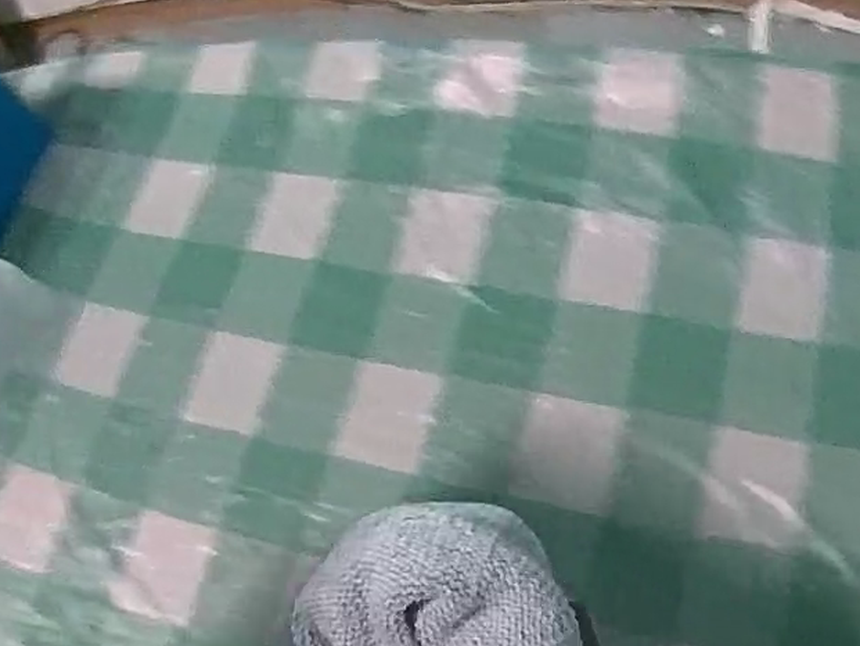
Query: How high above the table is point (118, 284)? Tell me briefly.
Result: Point (118, 284) is 16 mm above the table.
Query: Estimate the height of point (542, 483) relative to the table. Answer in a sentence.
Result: Relative to the table, the height of point (542, 483) is 0 mm.
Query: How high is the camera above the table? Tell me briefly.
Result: The lens's height over the table is 252 mm.
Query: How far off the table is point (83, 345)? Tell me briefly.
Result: Measured up from the table, point (83, 345) is at 17 mm.
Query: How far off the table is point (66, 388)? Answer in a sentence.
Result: Relative to the table, the height of point (66, 388) is 18 mm.
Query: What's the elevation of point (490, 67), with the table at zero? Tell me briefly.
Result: Measured up from the table, point (490, 67) is at 19 mm.
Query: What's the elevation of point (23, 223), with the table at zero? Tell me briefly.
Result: Point (23, 223) is 28 mm above the table.
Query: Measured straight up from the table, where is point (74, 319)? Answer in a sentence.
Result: Relative to the table, the height of point (74, 319) is 19 mm.
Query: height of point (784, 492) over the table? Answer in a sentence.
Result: Relative to the table, the height of point (784, 492) is 0 mm.
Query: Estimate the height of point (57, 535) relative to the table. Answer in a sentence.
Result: Relative to the table, the height of point (57, 535) is 17 mm.
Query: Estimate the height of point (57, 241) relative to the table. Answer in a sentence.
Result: Relative to the table, the height of point (57, 241) is 24 mm.
